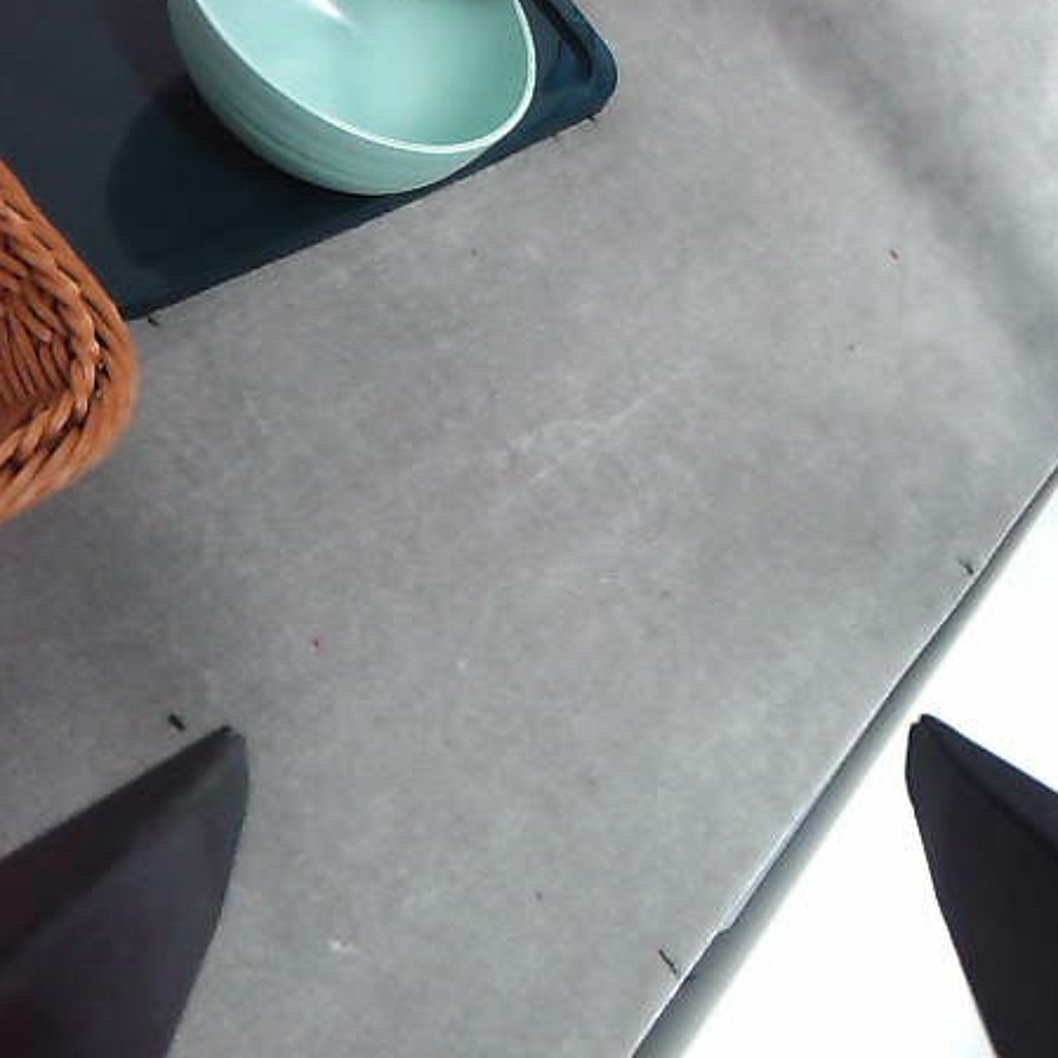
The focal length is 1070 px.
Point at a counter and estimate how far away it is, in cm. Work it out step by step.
Position in the image: (632, 514)
Edges: (304, 253), (821, 783)
Size in pixels = sqrt((821 - 304)^2 + (783 - 253)^2) = 740 px
Physical size: about 25.4 cm
Depth = focal length * physical size / size in pixels = 1070 * 25.4 / 740 = 36.7 cm
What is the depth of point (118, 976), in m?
0.10
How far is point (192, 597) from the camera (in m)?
0.30
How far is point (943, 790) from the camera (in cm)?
10.9
